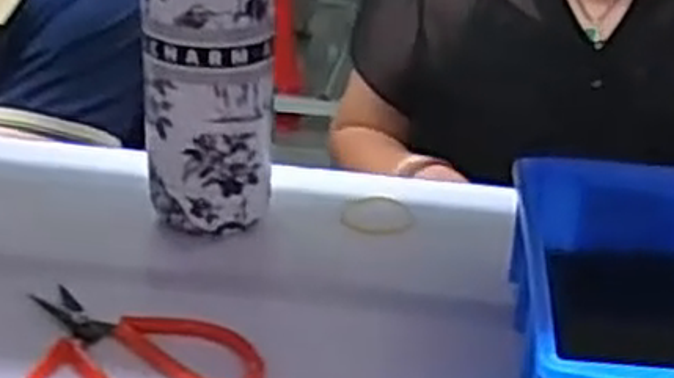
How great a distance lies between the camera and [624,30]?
104.7cm

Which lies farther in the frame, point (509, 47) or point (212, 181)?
point (509, 47)

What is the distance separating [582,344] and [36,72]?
69.7 cm

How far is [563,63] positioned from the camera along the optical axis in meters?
1.06

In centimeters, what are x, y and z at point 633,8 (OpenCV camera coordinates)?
(28.4, -17.2, 104.2)

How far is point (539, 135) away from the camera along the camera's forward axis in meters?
1.07

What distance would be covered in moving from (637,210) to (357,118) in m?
0.60

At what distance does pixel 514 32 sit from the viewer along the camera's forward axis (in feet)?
3.51

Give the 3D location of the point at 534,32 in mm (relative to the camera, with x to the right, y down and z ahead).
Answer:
(193, -152, 1064)

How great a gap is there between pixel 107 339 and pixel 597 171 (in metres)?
0.26

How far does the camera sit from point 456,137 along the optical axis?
108.9cm

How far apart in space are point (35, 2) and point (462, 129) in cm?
43.1

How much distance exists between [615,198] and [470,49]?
0.53m

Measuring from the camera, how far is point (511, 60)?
1.07m

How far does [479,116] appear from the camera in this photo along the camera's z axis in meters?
1.08

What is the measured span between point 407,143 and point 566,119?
0.16m

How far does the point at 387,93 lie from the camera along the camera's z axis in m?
1.11

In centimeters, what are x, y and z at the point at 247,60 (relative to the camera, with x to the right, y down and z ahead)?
(-4.4, -6.4, 55.7)

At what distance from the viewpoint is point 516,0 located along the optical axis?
1064mm
